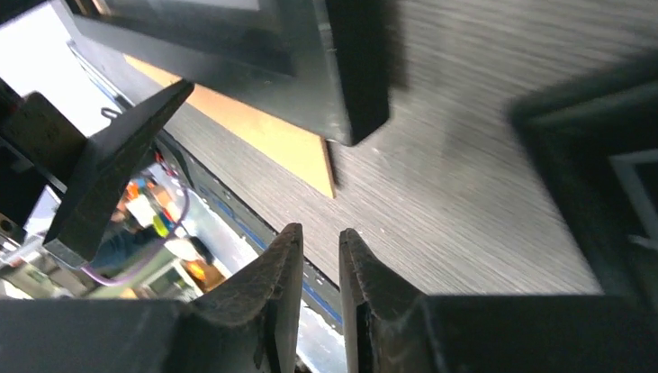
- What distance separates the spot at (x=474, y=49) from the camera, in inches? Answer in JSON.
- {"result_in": 3.9}
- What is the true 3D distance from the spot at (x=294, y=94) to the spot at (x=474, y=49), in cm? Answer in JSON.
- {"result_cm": 5.7}
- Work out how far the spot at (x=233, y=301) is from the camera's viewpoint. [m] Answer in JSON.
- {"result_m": 0.077}
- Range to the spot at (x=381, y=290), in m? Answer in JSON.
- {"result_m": 0.085}
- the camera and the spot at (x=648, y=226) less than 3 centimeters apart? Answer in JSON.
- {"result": false}
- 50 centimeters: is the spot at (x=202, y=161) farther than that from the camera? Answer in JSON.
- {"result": false}
